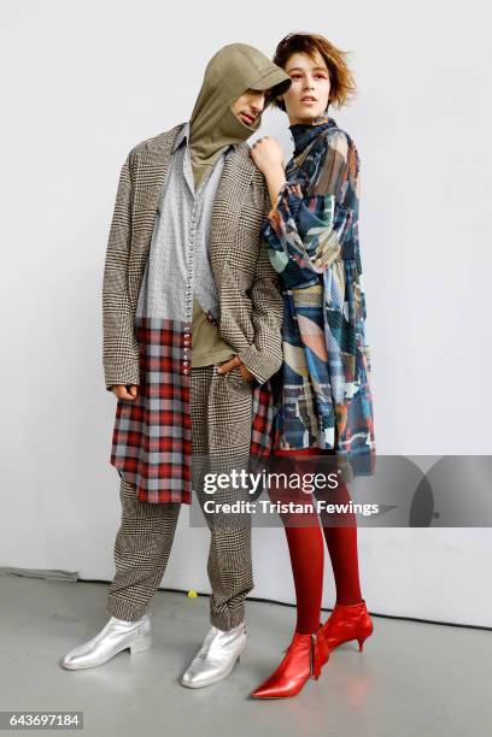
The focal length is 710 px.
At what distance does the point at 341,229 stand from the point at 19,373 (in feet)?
4.43

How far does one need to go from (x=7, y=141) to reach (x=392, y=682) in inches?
79.7

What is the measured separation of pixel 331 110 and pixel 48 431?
137cm

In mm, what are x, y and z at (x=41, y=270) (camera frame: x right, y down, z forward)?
(-683, -329, 2365)

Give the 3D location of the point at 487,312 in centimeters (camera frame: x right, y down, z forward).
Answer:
(65, -15, 190)

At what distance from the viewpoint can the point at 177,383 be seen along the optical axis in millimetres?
1634

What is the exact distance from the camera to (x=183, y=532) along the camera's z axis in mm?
2264

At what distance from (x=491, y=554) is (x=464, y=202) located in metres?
0.96

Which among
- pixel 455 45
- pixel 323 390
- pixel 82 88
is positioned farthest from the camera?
pixel 82 88

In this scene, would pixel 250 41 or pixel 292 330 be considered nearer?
pixel 292 330

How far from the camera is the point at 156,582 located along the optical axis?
5.77 feet

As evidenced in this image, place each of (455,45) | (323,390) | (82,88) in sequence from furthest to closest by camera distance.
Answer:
(82,88)
(455,45)
(323,390)

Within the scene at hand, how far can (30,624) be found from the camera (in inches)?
77.1

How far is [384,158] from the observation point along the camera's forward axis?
1965 mm

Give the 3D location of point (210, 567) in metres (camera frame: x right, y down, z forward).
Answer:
(-0.08, 0.47, 1.68)

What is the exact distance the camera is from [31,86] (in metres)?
2.36

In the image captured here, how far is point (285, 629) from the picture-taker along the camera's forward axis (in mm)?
1959

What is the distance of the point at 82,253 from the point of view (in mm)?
2307

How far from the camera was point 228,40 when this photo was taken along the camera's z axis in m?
2.11

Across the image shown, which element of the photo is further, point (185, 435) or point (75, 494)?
point (75, 494)

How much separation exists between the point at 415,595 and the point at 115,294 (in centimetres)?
119

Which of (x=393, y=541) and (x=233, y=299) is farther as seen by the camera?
(x=393, y=541)

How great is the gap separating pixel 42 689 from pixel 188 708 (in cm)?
34
